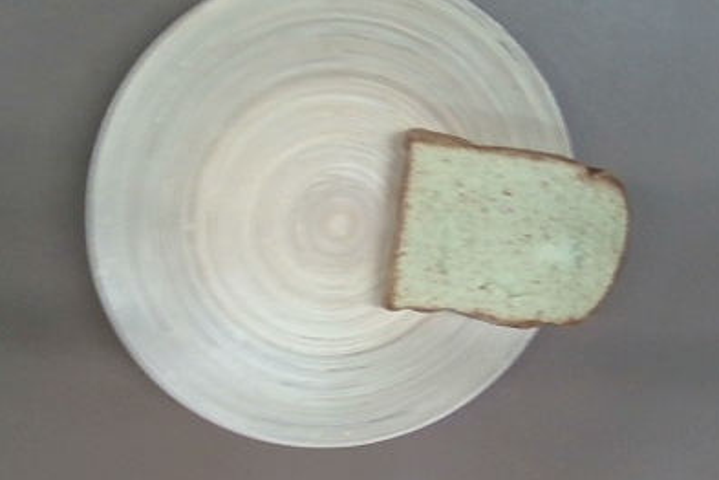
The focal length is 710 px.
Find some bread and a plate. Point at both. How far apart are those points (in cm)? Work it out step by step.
Bread: pixel (513, 235), depth ~ 44.2 cm
Plate: pixel (244, 167), depth ~ 44.4 cm
Offset in the image plane ~ 17.3 cm
Depth offset = 44.4 - 44.2 = 0.2 cm
Total distance = sqrt(offset in the image plane**2 + depth offset**2) = sqrt(17.3**2 + 0.2**2) = 17.3 cm
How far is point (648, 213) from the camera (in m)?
0.502
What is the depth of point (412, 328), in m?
0.496
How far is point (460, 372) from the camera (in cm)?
49.6
